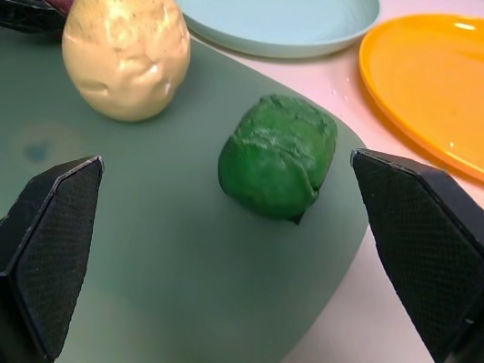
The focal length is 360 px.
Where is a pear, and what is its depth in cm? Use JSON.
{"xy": [126, 40], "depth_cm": 17.6}
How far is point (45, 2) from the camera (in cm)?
24.5
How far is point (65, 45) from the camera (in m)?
0.189
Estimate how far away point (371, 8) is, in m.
0.314
